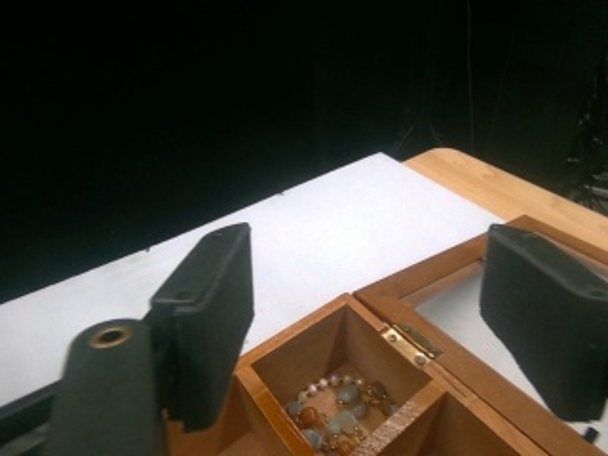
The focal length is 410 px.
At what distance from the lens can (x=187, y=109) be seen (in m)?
1.082

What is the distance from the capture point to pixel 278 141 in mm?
1274

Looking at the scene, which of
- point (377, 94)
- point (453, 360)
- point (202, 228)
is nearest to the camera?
point (453, 360)

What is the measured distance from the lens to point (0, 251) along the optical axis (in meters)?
1.001

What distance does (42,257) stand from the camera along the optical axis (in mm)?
1057

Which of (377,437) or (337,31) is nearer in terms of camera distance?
(377,437)

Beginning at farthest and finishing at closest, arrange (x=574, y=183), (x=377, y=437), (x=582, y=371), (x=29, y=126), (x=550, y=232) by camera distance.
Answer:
1. (x=574, y=183)
2. (x=29, y=126)
3. (x=550, y=232)
4. (x=377, y=437)
5. (x=582, y=371)

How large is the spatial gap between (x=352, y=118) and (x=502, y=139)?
48.9cm

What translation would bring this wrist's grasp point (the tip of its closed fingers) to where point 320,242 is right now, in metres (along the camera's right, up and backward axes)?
(-0.001, -0.005, -0.225)

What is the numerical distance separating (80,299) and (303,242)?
0.167 metres

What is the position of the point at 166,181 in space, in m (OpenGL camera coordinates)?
(-0.375, 0.128, -1.147)

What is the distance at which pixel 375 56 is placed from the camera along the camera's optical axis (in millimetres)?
1280

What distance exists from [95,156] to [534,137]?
1.299 metres

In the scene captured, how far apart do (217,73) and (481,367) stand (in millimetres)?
1056

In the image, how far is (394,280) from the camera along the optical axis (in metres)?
0.234

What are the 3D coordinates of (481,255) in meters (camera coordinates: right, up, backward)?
(0.120, -0.019, -0.273)

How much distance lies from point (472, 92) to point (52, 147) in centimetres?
117.8

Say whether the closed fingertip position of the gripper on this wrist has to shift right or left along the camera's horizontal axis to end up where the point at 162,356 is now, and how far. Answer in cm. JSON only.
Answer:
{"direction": "left", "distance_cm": 3.3}

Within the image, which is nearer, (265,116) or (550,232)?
(550,232)

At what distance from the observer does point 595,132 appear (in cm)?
155.1

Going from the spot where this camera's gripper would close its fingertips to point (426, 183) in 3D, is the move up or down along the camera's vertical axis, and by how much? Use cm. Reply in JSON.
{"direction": "up", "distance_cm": 5.0}

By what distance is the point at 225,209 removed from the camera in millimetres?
1296

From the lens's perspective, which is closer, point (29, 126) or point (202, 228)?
point (202, 228)

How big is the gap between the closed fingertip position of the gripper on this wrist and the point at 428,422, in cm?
10.3

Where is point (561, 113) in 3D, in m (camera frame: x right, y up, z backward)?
(0.820, 0.367, -1.270)

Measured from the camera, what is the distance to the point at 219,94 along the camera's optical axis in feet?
3.640

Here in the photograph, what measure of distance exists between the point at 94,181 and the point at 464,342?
40.43 inches
